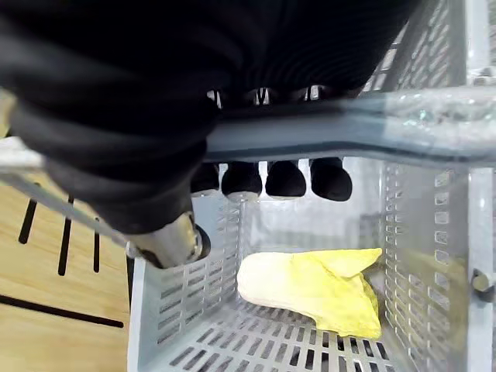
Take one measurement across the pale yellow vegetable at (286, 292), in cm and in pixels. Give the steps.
Real size ≈ 17.0 cm
Edges: (239, 292), (373, 293)
Size in pixels = √((373 − 239)² + (293 − 292)²) = 134 px
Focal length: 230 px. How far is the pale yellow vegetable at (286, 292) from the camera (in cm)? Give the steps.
Distance from the camera = focal length × real size / size in pixels = 230 × 17.0 / 134 = 29.2 cm
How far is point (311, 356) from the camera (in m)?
0.236
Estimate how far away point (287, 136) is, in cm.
6.7
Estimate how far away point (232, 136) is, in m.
0.069
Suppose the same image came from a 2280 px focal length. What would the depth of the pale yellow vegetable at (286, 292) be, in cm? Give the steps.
Distance from the camera = focal length × real size / size in pixels = 2280 × 17.0 / 134 = 289.3 cm
